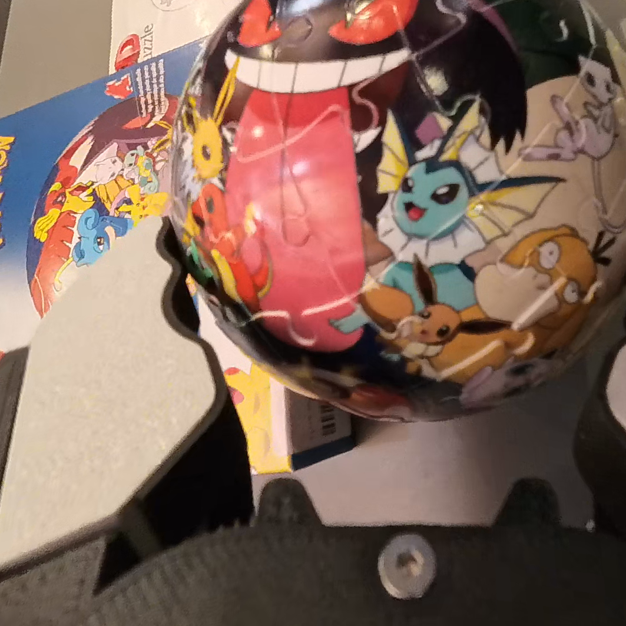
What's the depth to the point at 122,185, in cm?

Close to 23.4 centimeters.

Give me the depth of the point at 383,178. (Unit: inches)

Approximately 3.0 inches.

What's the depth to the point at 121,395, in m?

It's about 0.082 meters away.

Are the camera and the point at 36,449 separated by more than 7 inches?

No.

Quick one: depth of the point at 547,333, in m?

It's roughly 0.086 meters from the lens.

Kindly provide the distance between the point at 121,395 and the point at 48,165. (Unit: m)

Estimated: 0.226 meters.

